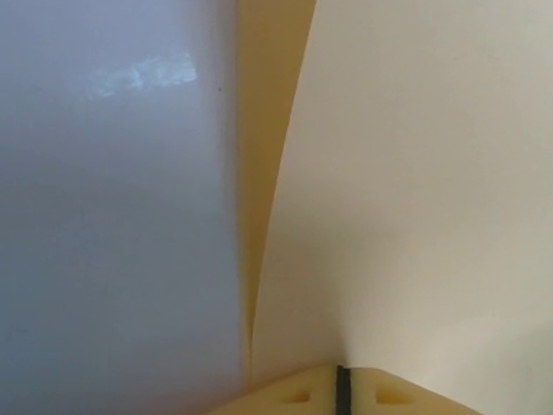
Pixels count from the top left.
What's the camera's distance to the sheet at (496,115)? ~9.3cm.
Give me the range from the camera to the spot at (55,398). ~7.4cm.
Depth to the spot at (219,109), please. ~7.7cm.
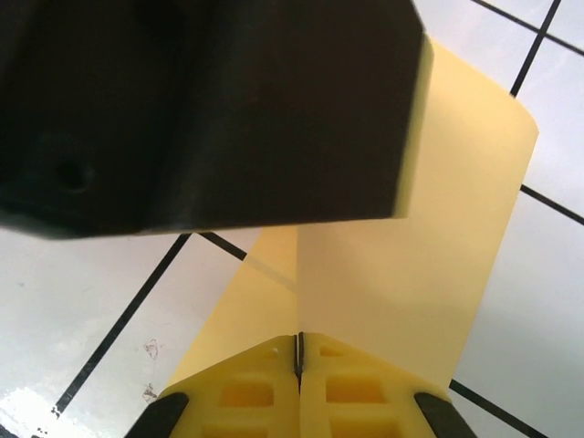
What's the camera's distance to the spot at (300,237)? ~15.9cm.
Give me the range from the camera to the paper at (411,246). ~16.2cm.
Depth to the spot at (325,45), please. ~4.6cm.
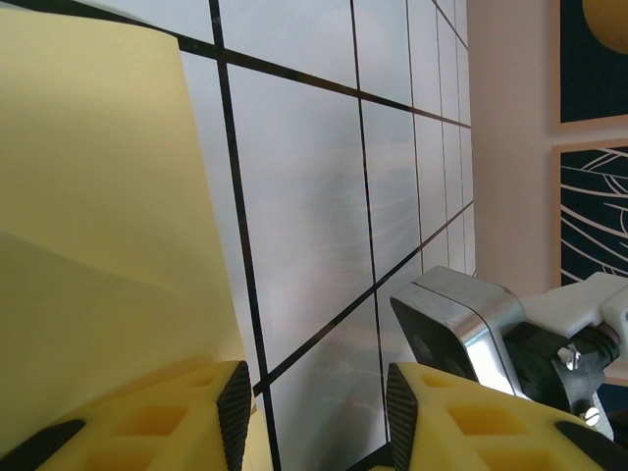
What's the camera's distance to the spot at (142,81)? ~8.6cm.
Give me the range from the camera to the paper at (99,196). ~7.6cm.
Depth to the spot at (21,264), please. ~6.4cm.
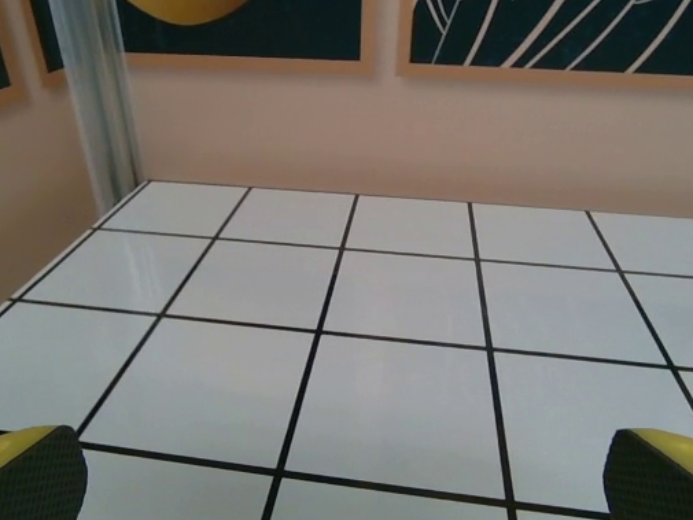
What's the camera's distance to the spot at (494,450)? ~25.3cm.
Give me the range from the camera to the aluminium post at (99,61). ~45.7cm.
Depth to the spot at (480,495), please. ~23.3cm.
